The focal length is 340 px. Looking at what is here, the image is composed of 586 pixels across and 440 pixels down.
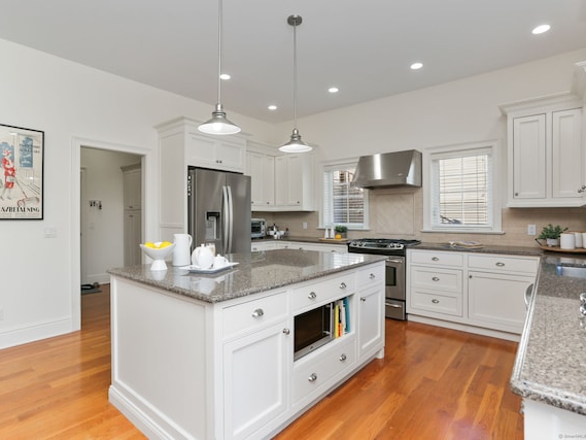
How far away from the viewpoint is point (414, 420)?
2078 millimetres

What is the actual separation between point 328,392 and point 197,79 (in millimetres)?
3655

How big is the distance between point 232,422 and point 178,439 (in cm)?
34

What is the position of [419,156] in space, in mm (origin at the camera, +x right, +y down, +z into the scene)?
(1630, -825, 4407)

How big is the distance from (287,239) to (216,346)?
3.73 meters

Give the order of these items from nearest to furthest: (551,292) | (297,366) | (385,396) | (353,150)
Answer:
1. (551,292)
2. (297,366)
3. (385,396)
4. (353,150)

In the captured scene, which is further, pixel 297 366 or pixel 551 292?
pixel 297 366

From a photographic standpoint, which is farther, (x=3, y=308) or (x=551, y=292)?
(x=3, y=308)

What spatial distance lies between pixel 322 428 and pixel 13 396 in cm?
211

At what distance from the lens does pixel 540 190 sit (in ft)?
11.1

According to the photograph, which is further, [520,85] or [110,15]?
[520,85]

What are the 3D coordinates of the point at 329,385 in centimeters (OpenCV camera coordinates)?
(24, 111, 226)

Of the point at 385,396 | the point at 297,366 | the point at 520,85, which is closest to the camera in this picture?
the point at 297,366

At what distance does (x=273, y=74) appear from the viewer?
3944mm

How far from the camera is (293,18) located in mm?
2804

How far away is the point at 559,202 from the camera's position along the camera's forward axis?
3.28 m

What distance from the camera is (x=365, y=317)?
2.67 metres

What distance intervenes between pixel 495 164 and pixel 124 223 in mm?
5915

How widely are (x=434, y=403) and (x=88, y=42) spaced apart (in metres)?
4.20

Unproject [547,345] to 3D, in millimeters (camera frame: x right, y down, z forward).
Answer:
(696, 344, 945)

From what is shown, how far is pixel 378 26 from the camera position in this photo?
2.96 metres

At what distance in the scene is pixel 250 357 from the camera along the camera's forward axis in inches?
66.7

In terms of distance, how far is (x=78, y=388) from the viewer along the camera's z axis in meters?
2.36
